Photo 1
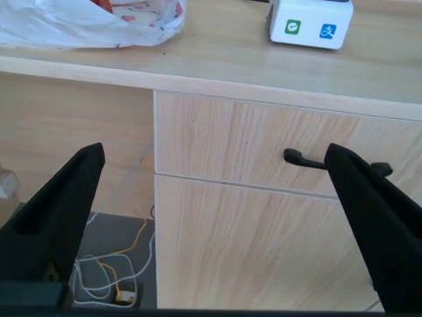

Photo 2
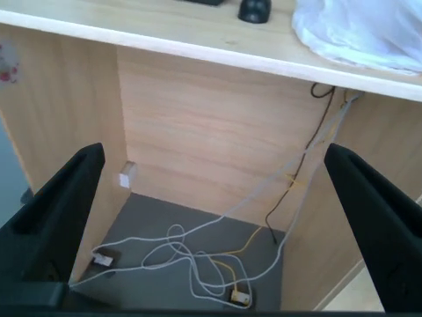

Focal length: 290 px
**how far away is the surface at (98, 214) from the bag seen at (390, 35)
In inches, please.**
Looks like 40.2 in.

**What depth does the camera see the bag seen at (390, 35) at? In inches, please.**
13.7 in from the camera.

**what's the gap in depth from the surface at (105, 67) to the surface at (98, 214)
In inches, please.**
Around 8.4 in deeper.

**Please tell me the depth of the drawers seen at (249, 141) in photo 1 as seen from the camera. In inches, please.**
I'd say 13.4 in.

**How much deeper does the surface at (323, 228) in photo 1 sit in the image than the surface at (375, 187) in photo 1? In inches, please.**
Roughly 13.1 in farther from the camera.

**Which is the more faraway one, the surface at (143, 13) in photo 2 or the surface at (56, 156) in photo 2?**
The surface at (56, 156) in photo 2 sits farther back.

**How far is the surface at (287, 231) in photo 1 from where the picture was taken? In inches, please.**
I'd say 17.7 in.

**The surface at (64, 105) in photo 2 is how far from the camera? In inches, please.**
I'd estimate 28.4 in.

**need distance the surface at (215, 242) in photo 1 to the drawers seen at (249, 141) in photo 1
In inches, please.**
Approximately 8.7 in.

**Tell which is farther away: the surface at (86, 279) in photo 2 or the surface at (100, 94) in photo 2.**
Probably the surface at (86, 279) in photo 2.

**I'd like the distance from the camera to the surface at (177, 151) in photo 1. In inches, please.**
Depth: 14.0 in.

